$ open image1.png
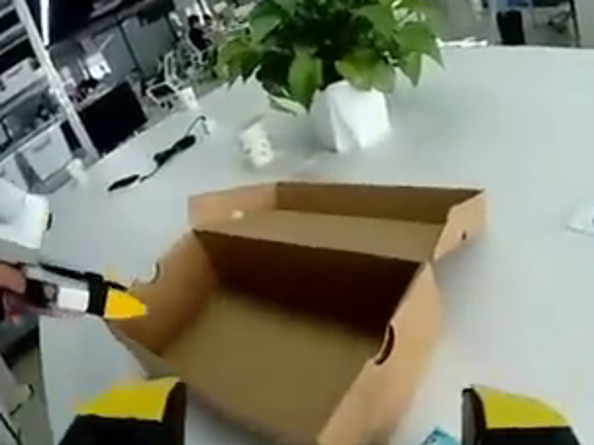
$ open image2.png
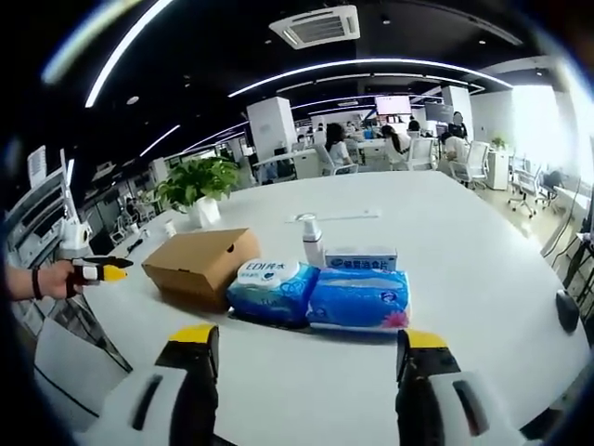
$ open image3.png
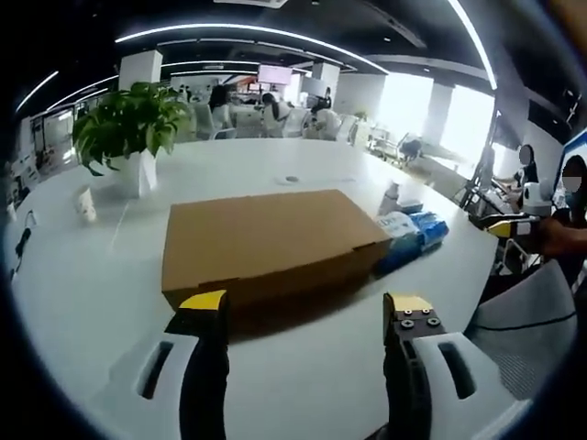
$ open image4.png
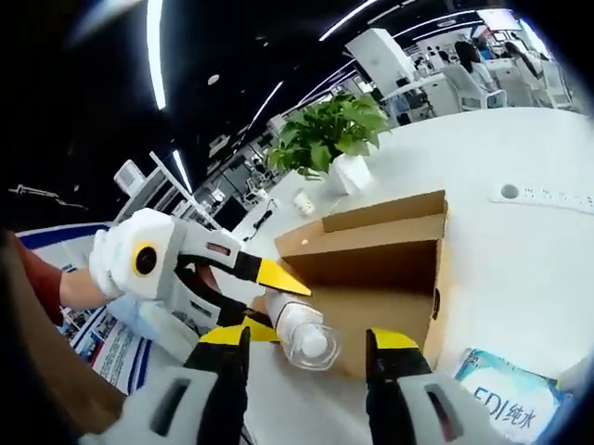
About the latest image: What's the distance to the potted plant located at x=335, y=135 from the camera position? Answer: 471 millimeters.
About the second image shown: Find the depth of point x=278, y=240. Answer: 527 millimeters.
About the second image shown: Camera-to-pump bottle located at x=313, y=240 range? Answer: 320 millimeters.
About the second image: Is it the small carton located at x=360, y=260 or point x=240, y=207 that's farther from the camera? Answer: Point x=240, y=207.
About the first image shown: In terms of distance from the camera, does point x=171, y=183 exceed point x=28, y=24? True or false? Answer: False.
